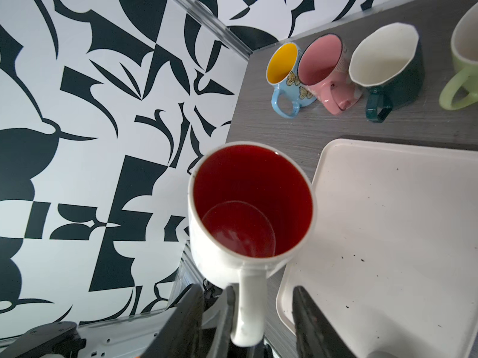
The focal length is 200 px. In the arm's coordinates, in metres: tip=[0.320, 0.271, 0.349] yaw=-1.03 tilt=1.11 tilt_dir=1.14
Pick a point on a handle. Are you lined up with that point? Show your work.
Handle: at (249, 309)
Spot straight below the gripper: (261, 293)
Gap right in the image: about -0.006 m
Gap up in the image: about -0.008 m
Image right, in the arm's axes = (cos(yaw), sin(yaw)) = (cos(-1.03), sin(-1.03)) = (0.515, -0.857)
Image up, in the arm's axes = (-sin(yaw), cos(yaw)) = (0.857, 0.515)
Move = gap right * image right + gap up * image up = -0.006 * (0.515, -0.857) + (-0.008) * (0.857, 0.515) = (-0.010, 0.001) m
Target = tip + move = (0.320, 0.271) + (-0.010, 0.001) = (0.310, 0.272) m
Length of the move = sqrt((-0.010)^2 + 0.001^2) = 0.010 m
Lined up (within 0.02 m)? 0.010 < 0.02, so yes
